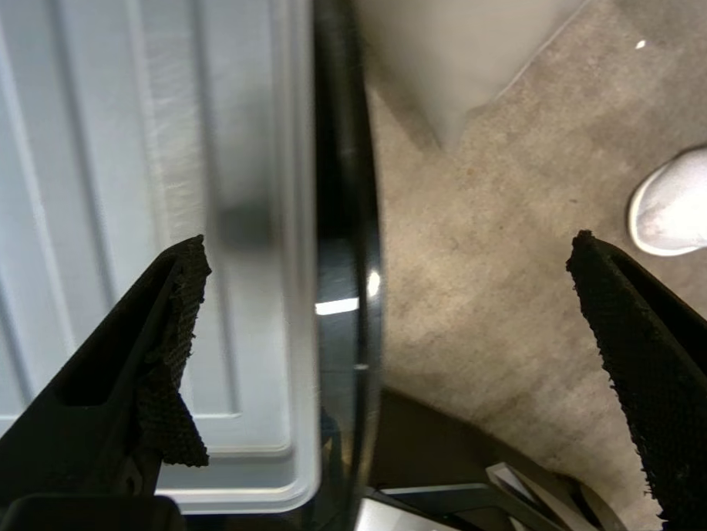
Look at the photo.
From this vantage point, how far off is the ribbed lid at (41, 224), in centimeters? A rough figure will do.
16
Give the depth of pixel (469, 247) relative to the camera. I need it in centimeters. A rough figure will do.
59
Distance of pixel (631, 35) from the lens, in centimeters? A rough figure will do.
51
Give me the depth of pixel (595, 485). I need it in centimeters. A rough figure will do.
73
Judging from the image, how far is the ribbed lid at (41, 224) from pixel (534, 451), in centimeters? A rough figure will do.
71
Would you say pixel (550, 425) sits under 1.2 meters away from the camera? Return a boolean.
True
